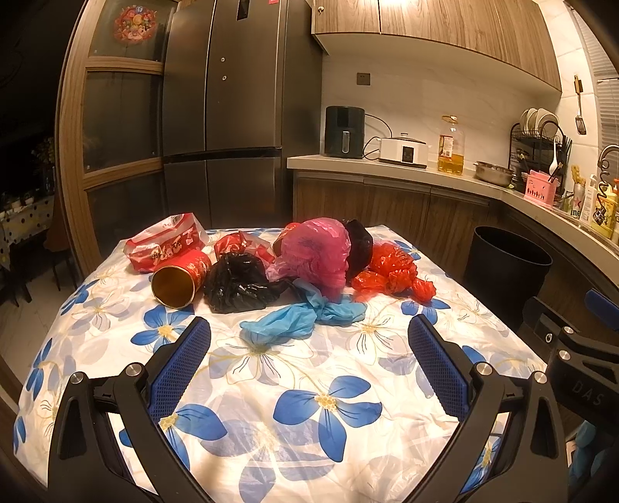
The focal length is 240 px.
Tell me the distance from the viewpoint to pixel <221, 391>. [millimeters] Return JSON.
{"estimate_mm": 186}
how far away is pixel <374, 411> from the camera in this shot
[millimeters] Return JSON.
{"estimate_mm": 183}
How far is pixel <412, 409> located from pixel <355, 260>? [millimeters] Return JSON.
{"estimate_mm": 224}
